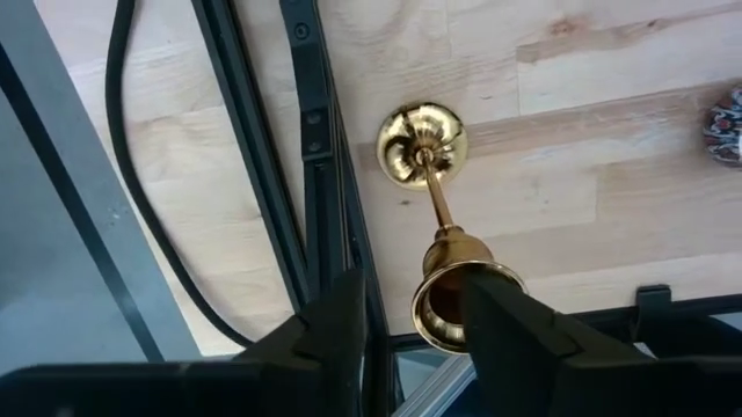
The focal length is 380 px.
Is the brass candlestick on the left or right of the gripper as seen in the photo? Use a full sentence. With the gripper as reference, the brass candlestick sits to the right.
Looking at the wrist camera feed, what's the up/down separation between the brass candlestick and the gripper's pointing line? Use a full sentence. Measured in the wrist cam image, the brass candlestick's vertical distance from the end effector's aim line is 9 millimeters up.
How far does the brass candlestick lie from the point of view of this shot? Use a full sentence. The picture puts the brass candlestick at a depth of 279 millimeters.
